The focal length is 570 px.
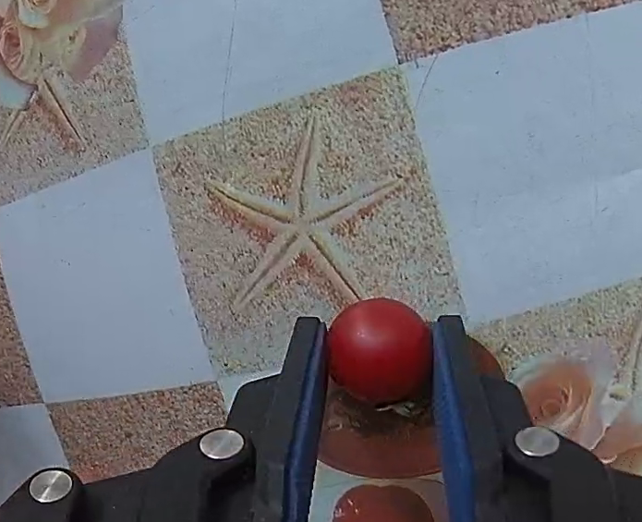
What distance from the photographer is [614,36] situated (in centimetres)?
11.0

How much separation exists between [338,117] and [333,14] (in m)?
0.03

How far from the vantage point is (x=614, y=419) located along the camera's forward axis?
12.2 centimetres

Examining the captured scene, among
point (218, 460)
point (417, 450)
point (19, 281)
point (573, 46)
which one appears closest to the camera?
point (218, 460)

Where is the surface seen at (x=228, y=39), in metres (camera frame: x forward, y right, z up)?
(0.131, -0.024, 0.054)

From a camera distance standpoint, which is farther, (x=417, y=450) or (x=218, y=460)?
(x=417, y=450)

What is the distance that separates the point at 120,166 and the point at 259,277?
48 mm

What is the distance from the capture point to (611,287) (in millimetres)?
120

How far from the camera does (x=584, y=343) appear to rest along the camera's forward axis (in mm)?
123

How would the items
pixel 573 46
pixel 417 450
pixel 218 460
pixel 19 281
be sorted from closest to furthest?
pixel 218 460
pixel 573 46
pixel 417 450
pixel 19 281

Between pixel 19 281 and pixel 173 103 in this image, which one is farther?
pixel 19 281

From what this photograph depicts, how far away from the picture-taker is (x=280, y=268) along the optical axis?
5.42 inches

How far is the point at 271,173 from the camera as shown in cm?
13.4

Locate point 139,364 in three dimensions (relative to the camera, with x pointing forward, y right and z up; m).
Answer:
(0.152, -0.051, -0.030)

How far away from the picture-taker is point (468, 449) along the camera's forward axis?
0.250 ft

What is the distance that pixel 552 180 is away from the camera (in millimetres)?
119

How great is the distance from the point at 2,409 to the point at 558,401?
17.4 centimetres

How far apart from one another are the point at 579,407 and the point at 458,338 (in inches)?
1.73

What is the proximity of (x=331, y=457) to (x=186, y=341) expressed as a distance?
0.05 metres

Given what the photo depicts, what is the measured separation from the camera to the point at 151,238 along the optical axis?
145 millimetres

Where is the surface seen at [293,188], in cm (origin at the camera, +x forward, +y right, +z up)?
(13.4, -0.7, 1.7)

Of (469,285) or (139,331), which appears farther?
(139,331)
